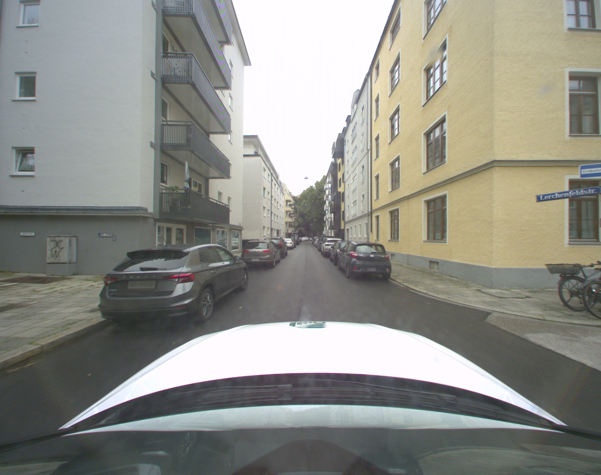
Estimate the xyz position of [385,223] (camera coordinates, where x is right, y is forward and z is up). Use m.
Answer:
(5.83, 16.30, 0.90)

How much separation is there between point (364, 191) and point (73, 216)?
20.6m

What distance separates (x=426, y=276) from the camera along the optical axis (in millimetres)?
9113

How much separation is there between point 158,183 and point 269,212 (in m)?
28.1

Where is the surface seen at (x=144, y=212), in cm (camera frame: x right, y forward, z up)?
(-606, 849, 88)

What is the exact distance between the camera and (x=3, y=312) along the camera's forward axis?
450cm

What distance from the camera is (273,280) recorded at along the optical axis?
26.9 ft

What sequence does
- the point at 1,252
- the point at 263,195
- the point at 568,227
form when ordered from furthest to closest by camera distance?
1. the point at 263,195
2. the point at 1,252
3. the point at 568,227

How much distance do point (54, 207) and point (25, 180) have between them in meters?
1.43

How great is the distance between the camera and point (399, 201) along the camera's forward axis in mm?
13817

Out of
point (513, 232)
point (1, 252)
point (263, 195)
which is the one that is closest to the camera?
point (513, 232)

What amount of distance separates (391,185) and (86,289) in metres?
16.1

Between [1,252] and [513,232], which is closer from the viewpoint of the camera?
[513,232]

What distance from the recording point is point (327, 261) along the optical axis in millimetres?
15051

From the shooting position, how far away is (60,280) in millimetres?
7412

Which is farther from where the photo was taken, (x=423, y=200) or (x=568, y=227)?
(x=423, y=200)

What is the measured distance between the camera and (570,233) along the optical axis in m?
7.30

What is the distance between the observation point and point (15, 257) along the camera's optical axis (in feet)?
27.3

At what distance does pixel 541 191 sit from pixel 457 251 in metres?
2.96

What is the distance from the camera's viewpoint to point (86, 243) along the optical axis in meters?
8.31

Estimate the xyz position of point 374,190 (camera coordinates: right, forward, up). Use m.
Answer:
(5.90, 18.97, 3.79)

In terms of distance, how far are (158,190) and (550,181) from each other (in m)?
13.8
